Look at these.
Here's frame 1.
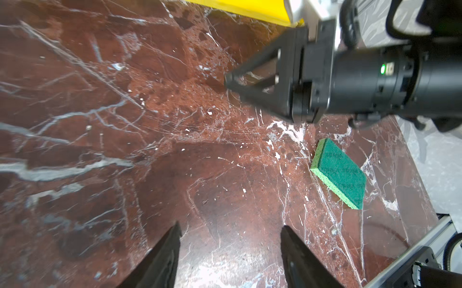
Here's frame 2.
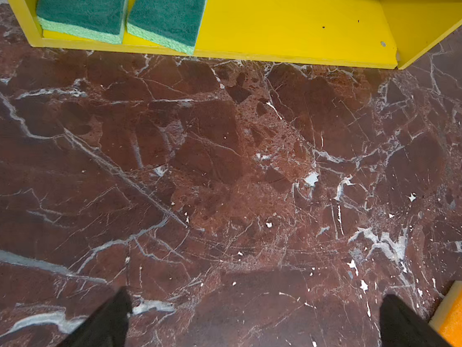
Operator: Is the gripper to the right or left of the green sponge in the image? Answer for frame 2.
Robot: Right
